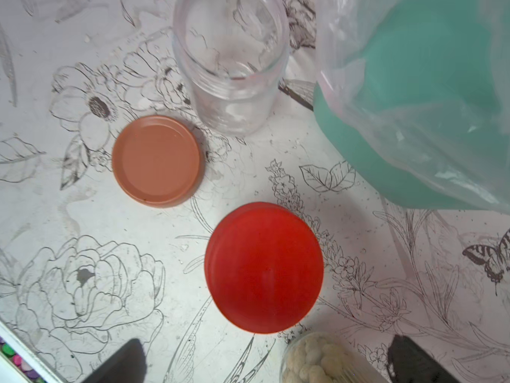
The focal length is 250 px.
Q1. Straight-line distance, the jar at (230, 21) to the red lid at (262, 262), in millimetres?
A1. 164 millimetres

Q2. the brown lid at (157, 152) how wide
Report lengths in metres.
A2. 0.080 metres

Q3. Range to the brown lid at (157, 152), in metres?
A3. 0.242 metres

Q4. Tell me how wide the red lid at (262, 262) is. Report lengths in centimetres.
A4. 6.7 centimetres

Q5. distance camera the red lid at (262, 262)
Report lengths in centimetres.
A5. 13.8 centimetres

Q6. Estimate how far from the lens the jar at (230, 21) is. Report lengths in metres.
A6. 0.187 metres

